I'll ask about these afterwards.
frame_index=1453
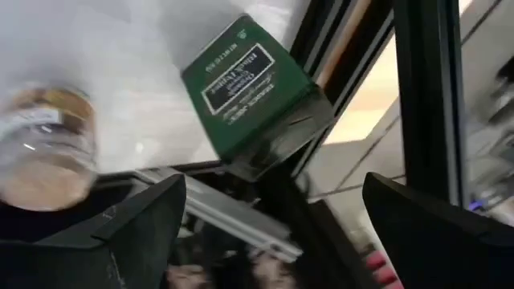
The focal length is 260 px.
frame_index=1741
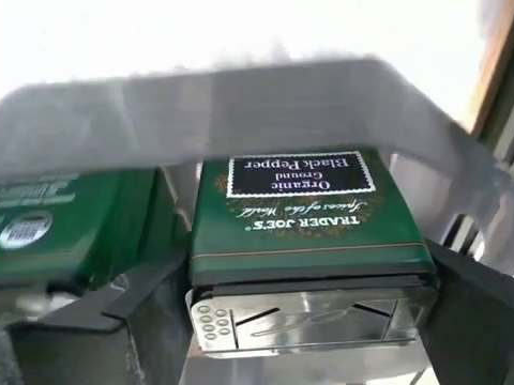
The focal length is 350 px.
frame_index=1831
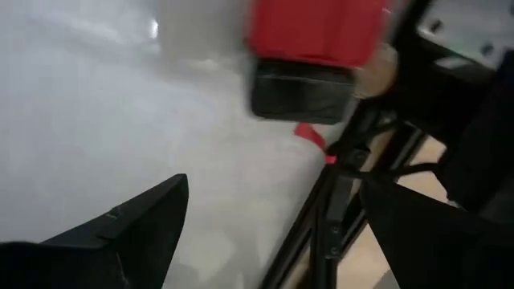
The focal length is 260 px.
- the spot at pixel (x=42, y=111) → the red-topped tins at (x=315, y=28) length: 22.4 cm
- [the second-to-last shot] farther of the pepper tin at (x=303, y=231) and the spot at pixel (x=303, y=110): the spot at pixel (x=303, y=110)
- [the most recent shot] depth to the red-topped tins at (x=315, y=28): 12.5 cm
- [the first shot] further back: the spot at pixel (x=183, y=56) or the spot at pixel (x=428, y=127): the spot at pixel (x=183, y=56)
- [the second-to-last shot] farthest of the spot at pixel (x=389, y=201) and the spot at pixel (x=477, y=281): the spot at pixel (x=389, y=201)
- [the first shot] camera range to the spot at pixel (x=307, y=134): 15.8 cm
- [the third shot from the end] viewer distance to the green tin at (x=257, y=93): 14.3 cm
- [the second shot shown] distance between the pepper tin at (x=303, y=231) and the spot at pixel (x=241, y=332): 3.0 cm
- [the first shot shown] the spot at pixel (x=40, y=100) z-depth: 12.9 cm
